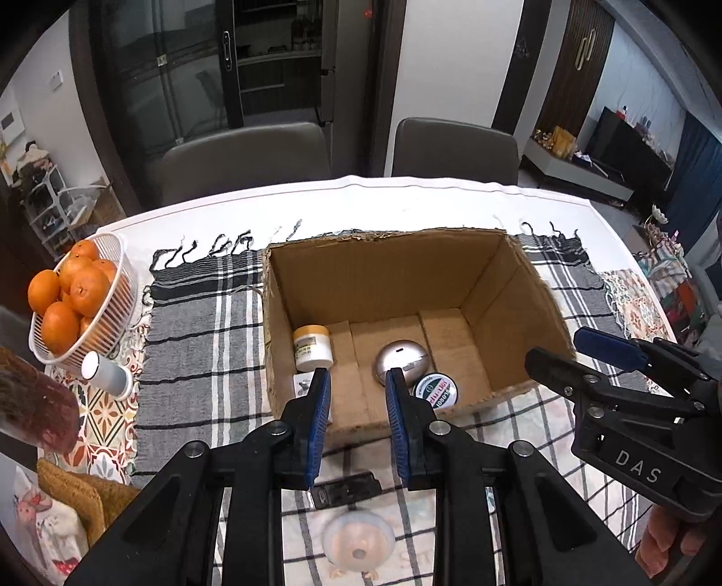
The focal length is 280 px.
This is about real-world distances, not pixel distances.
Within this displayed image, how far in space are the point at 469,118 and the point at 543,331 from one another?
1.47 meters

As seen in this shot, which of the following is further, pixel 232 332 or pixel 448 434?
pixel 232 332

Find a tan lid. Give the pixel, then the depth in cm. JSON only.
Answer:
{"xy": [311, 331], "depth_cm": 28.5}

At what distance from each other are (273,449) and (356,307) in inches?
9.63

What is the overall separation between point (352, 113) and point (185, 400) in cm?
156.4

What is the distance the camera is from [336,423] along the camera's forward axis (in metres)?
0.28

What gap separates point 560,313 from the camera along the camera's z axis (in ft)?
0.64

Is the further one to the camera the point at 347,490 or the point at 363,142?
the point at 363,142

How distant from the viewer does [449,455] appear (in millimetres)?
66

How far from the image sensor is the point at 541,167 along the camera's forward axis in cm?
192.4

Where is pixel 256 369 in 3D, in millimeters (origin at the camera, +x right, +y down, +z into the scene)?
(-122, 75, 311)

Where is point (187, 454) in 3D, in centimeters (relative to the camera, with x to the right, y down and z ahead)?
(-5.1, 4.4, 6.3)

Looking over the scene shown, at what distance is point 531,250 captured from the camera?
18.18 inches

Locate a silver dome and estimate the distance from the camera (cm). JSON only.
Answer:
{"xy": [400, 359], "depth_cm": 29.5}

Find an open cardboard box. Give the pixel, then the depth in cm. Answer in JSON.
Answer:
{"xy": [537, 289], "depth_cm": 21.8}

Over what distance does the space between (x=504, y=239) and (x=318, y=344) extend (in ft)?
0.72

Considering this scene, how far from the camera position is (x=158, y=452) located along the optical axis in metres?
0.24

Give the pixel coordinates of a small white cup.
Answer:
[105, 374]

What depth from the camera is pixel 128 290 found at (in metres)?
0.32

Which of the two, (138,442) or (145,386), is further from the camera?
(145,386)

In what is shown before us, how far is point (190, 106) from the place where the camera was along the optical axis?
0.92 metres
